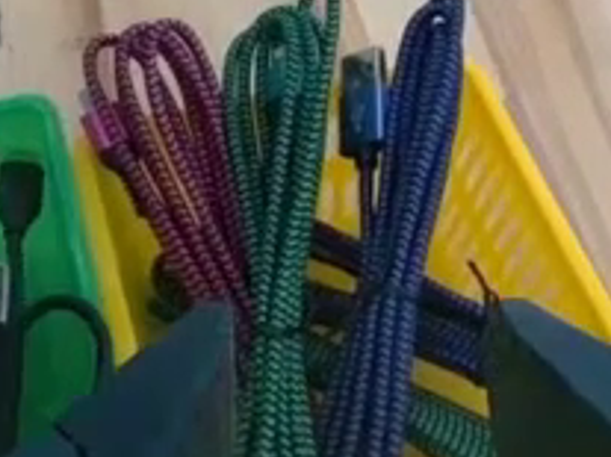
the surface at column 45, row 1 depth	344 mm.
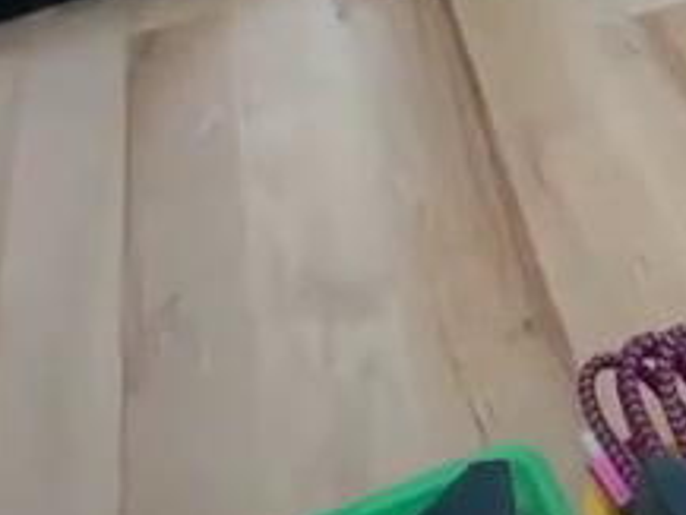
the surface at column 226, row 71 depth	430 mm.
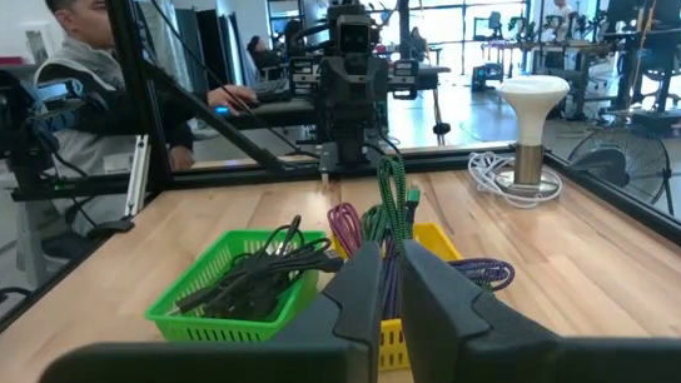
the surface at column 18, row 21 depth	4233 mm.
